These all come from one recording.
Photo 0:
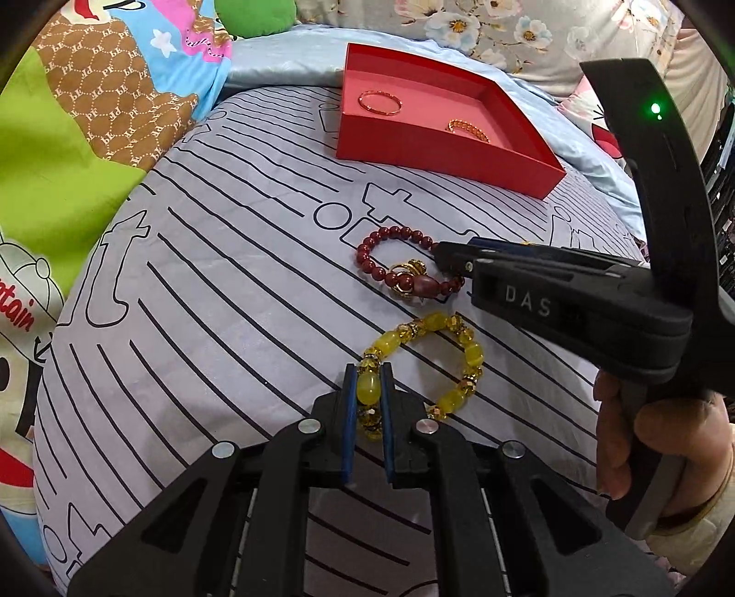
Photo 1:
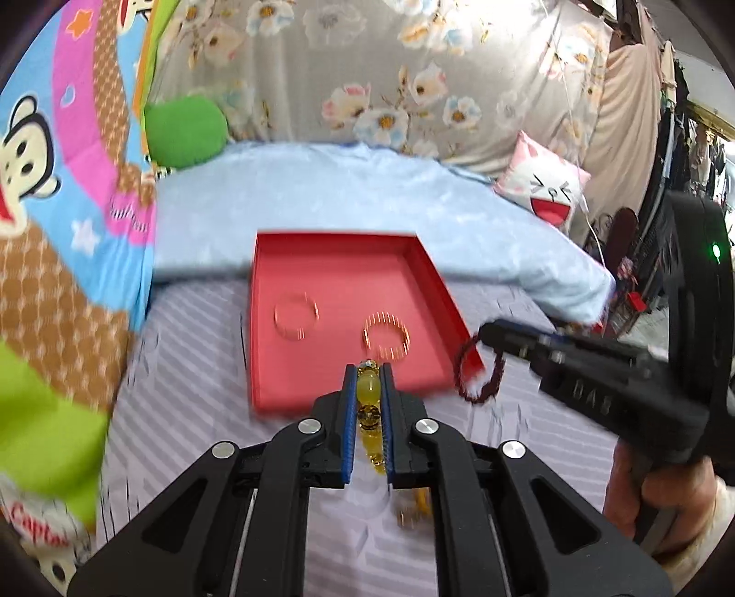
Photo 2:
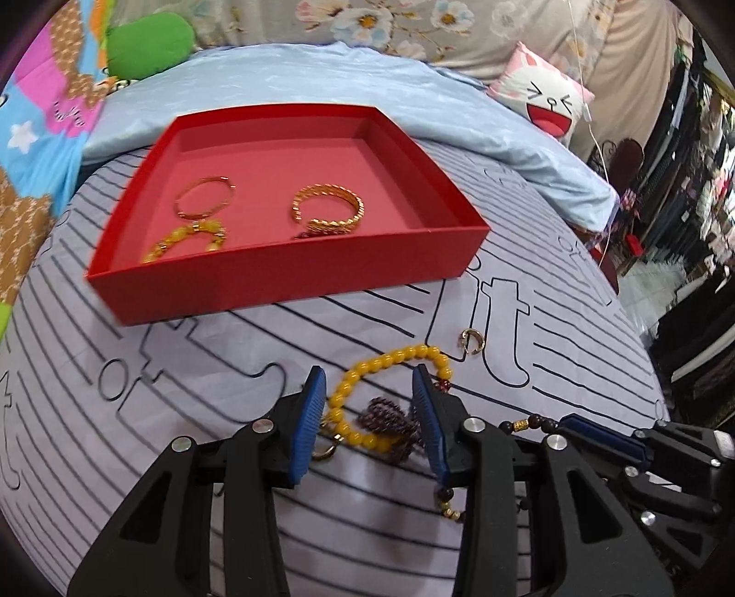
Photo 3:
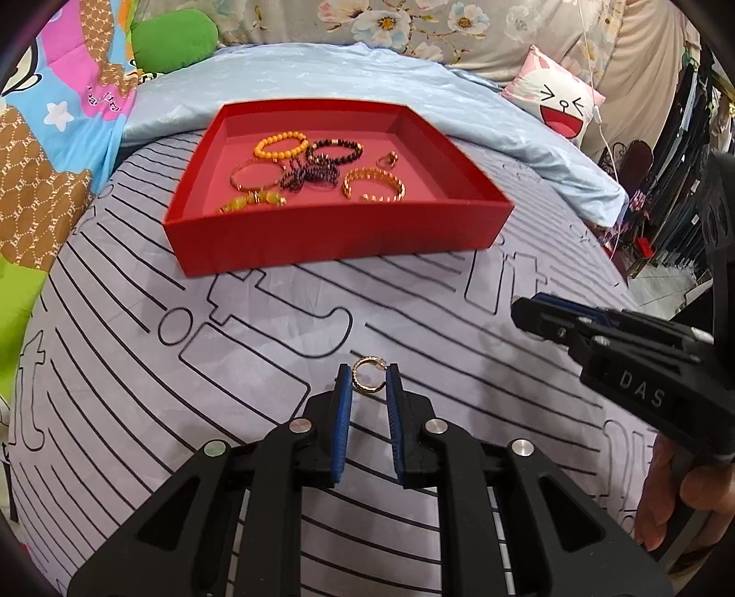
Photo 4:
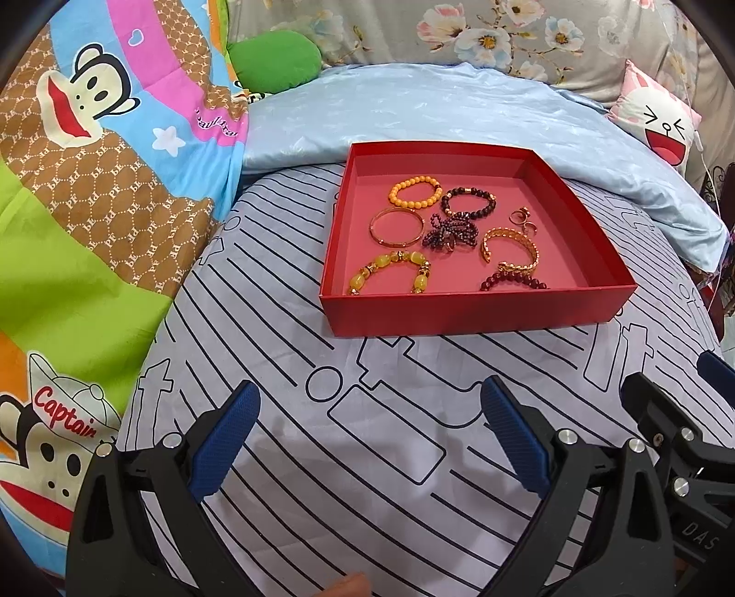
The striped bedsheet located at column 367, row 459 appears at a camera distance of fifteen centimetres.
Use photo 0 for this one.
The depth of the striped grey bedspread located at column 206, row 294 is thirteen centimetres.
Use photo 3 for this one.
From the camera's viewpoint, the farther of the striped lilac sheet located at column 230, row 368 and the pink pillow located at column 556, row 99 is the pink pillow.
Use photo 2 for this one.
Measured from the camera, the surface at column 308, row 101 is thirty-one centimetres away.
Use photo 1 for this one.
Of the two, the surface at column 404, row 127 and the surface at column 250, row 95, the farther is the surface at column 404, row 127.
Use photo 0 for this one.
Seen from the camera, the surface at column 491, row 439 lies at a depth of twelve centimetres.
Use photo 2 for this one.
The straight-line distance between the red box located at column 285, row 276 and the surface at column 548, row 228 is thirty-one centimetres.
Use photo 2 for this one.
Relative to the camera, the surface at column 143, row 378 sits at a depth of twelve centimetres.
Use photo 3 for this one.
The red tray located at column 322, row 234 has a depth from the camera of seventeen centimetres.
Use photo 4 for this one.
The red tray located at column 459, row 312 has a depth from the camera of seventeen centimetres.
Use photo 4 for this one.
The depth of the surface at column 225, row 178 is thirty-five centimetres.
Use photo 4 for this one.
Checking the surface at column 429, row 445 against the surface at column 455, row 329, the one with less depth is the surface at column 429, row 445.
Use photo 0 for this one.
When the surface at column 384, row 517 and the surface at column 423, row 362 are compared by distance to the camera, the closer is the surface at column 384, row 517.
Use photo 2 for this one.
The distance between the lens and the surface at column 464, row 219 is eighteen centimetres.
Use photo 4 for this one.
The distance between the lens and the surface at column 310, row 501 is fourteen centimetres.
